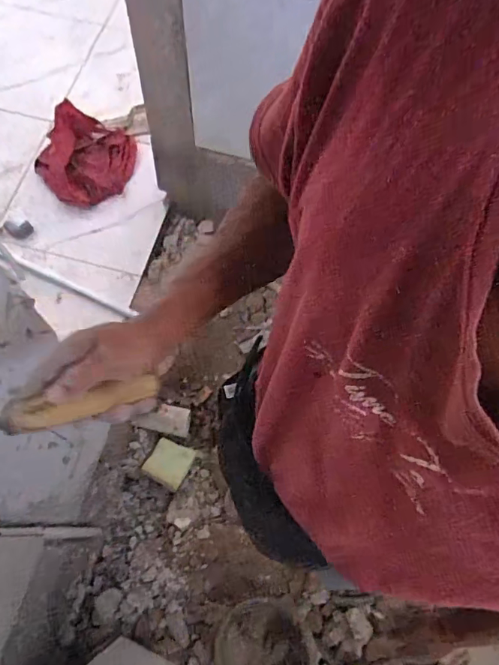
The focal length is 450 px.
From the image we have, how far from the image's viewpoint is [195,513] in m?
1.261

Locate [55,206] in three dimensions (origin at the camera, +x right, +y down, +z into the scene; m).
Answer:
(-0.643, -0.398, 1.531)

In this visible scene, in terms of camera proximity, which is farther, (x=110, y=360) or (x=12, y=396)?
(x=12, y=396)

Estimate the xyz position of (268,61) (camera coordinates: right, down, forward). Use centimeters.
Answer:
(4.2, -61.2, 112.6)

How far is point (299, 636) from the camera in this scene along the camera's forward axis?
3.431ft

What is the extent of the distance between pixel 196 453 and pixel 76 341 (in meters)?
1.097

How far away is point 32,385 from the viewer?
0.685m

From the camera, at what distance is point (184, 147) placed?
1377 mm

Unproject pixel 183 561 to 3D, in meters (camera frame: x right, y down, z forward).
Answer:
(-0.190, 0.664, 1.201)

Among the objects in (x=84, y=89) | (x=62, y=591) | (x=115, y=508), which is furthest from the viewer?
(x=84, y=89)

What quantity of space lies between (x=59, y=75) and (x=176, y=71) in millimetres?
1001

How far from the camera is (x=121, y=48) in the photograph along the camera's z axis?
6.223 feet

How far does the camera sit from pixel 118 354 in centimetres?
38.1

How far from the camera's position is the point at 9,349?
629 mm

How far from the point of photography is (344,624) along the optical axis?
1082 mm

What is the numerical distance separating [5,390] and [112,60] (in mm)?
1656

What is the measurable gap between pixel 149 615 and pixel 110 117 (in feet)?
5.763

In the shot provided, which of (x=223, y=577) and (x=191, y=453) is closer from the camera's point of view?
(x=223, y=577)

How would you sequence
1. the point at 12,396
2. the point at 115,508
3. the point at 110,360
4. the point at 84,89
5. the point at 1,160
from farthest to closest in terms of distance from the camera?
the point at 84,89 → the point at 1,160 → the point at 115,508 → the point at 12,396 → the point at 110,360

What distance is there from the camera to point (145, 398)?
1.278 ft

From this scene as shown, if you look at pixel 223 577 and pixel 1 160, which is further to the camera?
pixel 1 160

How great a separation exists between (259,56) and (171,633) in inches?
58.56

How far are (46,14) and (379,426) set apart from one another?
7.651ft
